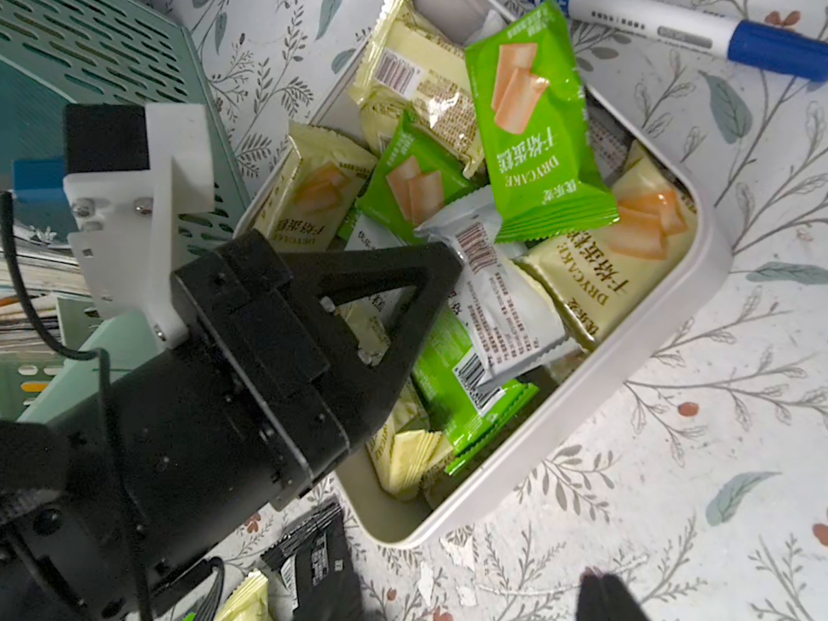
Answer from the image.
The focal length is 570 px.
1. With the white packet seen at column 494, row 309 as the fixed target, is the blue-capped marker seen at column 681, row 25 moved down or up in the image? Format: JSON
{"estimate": "down"}
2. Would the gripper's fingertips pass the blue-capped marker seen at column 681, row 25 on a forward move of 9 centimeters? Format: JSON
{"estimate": false}
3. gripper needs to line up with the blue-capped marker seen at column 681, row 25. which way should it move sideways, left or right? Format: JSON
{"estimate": "right"}
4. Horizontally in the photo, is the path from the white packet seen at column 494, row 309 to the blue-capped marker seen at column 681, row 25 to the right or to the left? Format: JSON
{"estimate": "right"}
